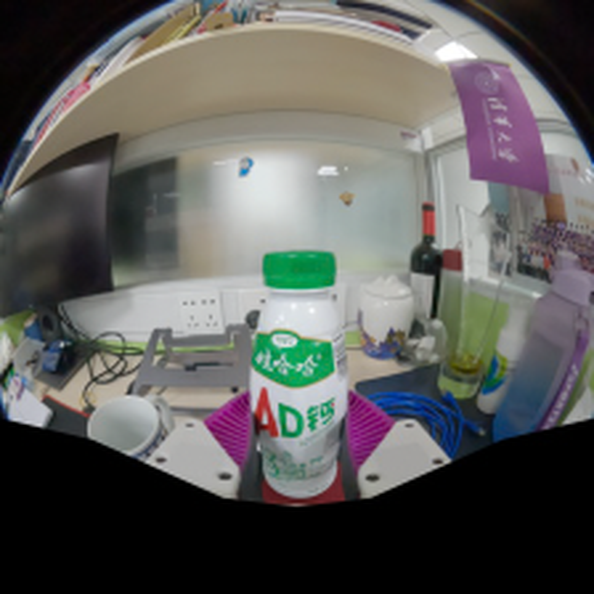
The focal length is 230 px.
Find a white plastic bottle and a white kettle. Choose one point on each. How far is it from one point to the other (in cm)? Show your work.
White plastic bottle: pixel (300, 377), depth: about 9.3 cm
White kettle: pixel (385, 306), depth: about 33.9 cm
Difference across the image: about 13.4 cm
Depth difference = 33.9 - 9.3 = 24.6 cm
Total distance = sqrt(difference across the image^2 + depth difference^2) = sqrt(13.4^2 + 24.6^2) = 28.0 cm
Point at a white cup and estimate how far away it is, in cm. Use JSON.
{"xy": [131, 425], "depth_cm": 13.6}
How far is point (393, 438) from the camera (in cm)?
7.7
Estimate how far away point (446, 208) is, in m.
0.393
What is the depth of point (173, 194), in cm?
37.0
